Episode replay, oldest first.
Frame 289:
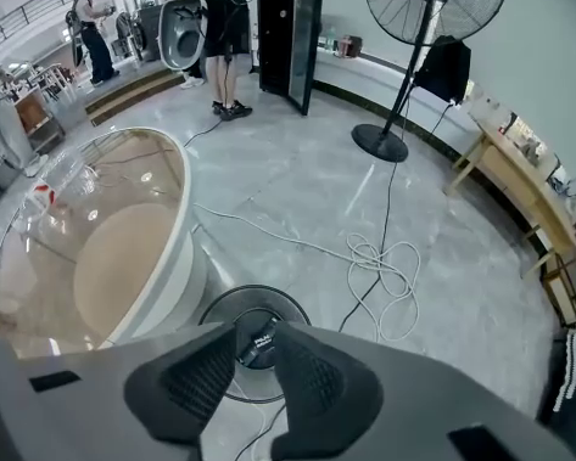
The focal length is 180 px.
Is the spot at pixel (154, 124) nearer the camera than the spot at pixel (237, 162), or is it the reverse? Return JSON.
{"answer": "spot at pixel (237, 162)"}

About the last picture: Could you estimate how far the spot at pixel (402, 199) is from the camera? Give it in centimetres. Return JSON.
{"answer_cm": 90}

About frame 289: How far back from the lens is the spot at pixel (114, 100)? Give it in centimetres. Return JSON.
{"answer_cm": 127}

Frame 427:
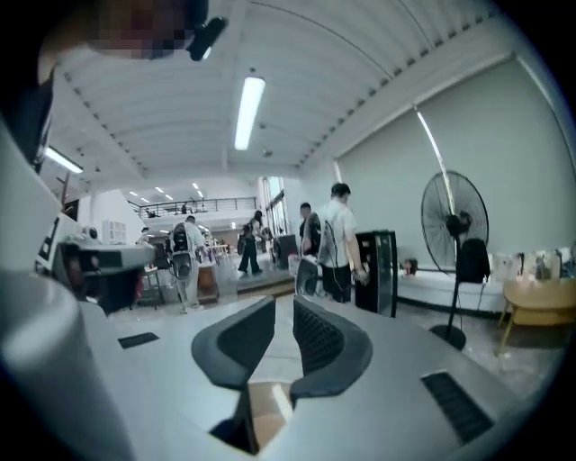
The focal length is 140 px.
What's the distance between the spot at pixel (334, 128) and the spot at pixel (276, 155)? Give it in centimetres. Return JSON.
{"answer_cm": 132}

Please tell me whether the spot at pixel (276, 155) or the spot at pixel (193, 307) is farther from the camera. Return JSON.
{"answer": "spot at pixel (276, 155)"}

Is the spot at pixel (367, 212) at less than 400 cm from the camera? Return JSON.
{"answer": true}

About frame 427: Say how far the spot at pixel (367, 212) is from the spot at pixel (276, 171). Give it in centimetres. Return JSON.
{"answer_cm": 227}

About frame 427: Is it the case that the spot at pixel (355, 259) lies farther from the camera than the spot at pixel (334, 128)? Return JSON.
{"answer": false}

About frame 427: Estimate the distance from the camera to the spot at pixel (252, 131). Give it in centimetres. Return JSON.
{"answer_cm": 193}

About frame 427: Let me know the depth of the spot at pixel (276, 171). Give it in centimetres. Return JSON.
{"answer_cm": 322}

